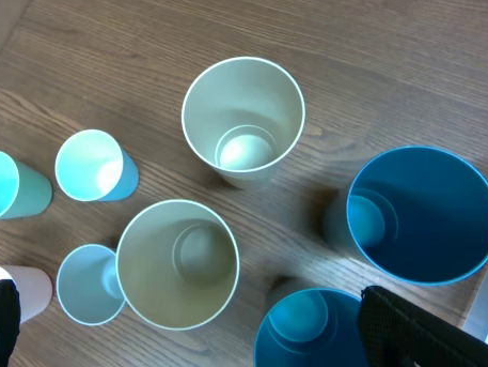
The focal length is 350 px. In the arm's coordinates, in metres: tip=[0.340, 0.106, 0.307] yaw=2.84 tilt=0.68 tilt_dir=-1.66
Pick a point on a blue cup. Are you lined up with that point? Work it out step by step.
Blue cup: pixel (412, 217)
Going straight down, the gripper lands at: (237, 260)
Offset right in the image ~ 0.159 m
Offset up in the image ~ 0.041 m
Image right, in the arm's axes = (cos(yaw), sin(yaw)) = (cos(2.84), sin(2.84)) = (-0.955, 0.297)
Image up, in the arm's axes = (-sin(yaw), cos(yaw)) = (-0.297, -0.955)
Move = offset right * image right + offset up * image up = 0.159 * (-0.955, 0.297) + 0.041 * (-0.297, -0.955) = (-0.164, 0.008) m
New position = tip + move = (0.340, 0.106) + (-0.164, 0.008) = (0.176, 0.114) m
Distance to move = sqrt((-0.164)**2 + 0.008**2) = 0.164 m
Lined up (within 0.02 m)? 0.164 >= 0.02, so no
